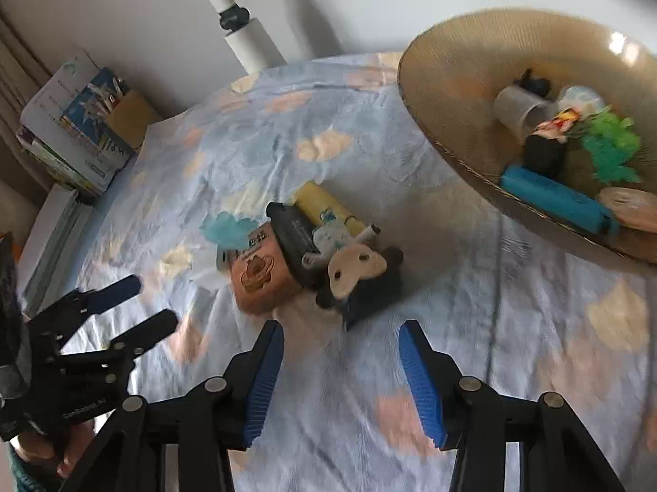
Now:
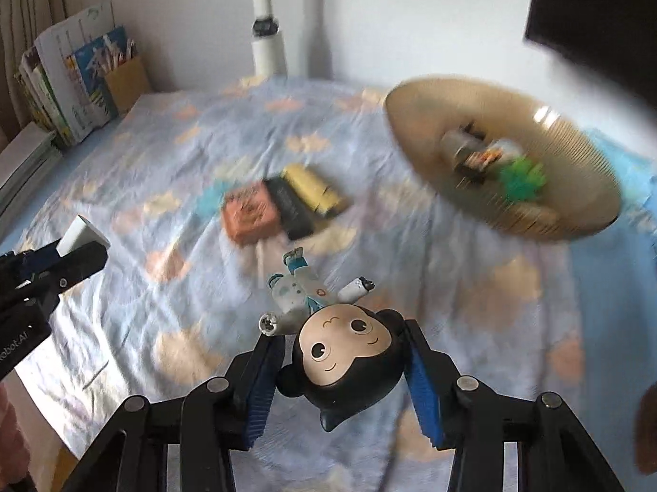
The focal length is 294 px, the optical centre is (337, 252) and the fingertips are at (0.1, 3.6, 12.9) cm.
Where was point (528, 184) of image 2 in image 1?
[620, 152]
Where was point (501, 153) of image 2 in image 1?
[579, 111]
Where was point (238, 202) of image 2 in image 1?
[243, 260]
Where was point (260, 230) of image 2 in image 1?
[272, 295]
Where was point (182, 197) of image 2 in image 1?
[193, 250]
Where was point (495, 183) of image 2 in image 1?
[580, 157]
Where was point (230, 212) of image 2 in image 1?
[236, 274]
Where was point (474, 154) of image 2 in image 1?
[546, 118]
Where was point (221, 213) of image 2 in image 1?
[230, 274]
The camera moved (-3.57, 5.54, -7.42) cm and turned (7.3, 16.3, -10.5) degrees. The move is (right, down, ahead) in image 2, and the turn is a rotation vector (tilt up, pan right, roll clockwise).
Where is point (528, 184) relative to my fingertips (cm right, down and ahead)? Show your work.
Match in image 1: (620, 152)
Lens distortion: large, but it mostly cancels out here
Corrected for the turn = (620, 152) rotated by (-7.3, -16.3, 10.5) degrees = (494, 242)
Shift in y = 242 - 184 = 58 px
Pixels from centre = 242 - 252 = -10 px
Depth = (focal length * move down - pixels from centre * move ahead) / shift = (294 * 5.54 - (-10) * (-7.42)) / 58 = (1628.76 - 74.2) / 58 = 1554.56 / 58 = 26.8 cm
Right of the camera ≈ 21.0 cm
Down from the camera ≈ -7.6 cm
From the fingertips = (right, down, depth) - fingertips = (21.0, -7.6, 26.8) - (0.1, 3.6, 12.9) = (20.9, -11.2, 13.9) cm
Between the fingers? no
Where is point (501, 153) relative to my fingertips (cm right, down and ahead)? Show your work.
Match in image 1: (579, 111)
Lens distortion: large, but it mostly cancels out here
Corrected for the turn = (579, 111) rotated by (-7.3, -16.3, 10.5) degrees = (470, 203)
Shift in y = 203 - 153 = 50 px
Pixels from centre = 203 - 252 = -49 px
Depth = (focal length * move down - pixels from centre * move ahead) / shift = (294 * 5.54 - (-49) * (-7.42)) / 50 = (1628.76 - 363.58) / 50 = 1265.18 / 50 = 25.3 cm
Right of the camera ≈ 16.6 cm
Down from the camera ≈ -10.2 cm
From the fingertips = (right, down, depth) - fingertips = (16.6, -10.2, 25.3) - (0.1, 3.6, 12.9) = (16.5, -13.8, 12.4) cm
Between the fingers? no
